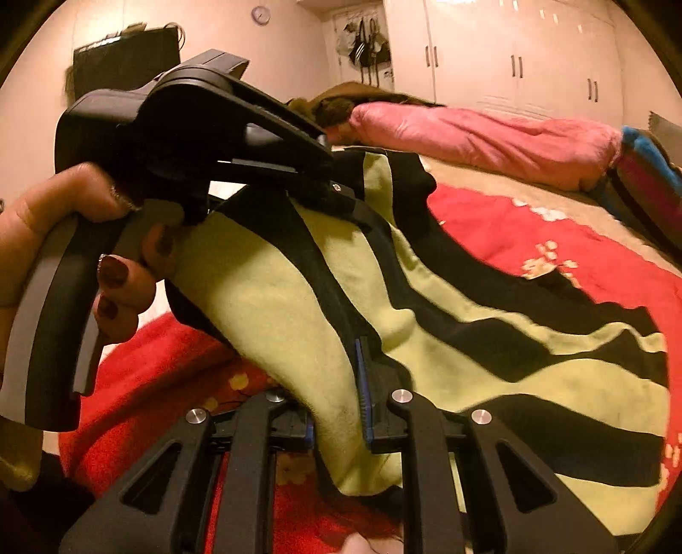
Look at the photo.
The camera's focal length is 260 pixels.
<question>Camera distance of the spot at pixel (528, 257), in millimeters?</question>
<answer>263</answer>
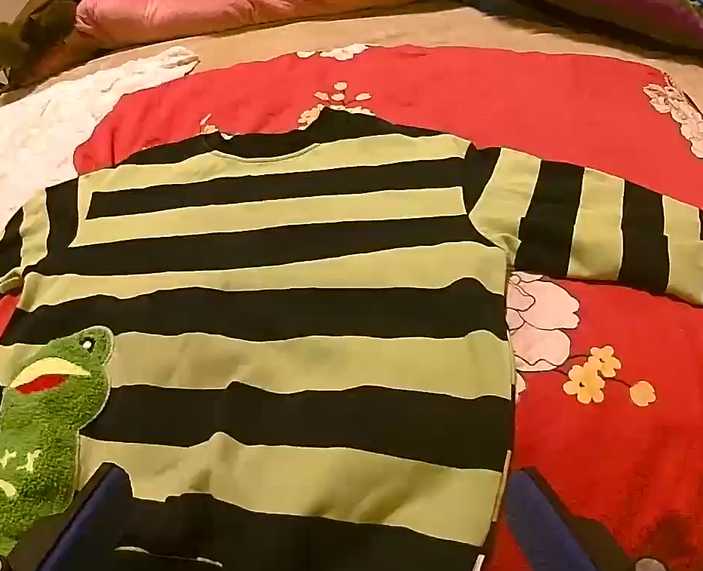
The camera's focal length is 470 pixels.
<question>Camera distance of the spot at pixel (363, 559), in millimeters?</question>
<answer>217</answer>
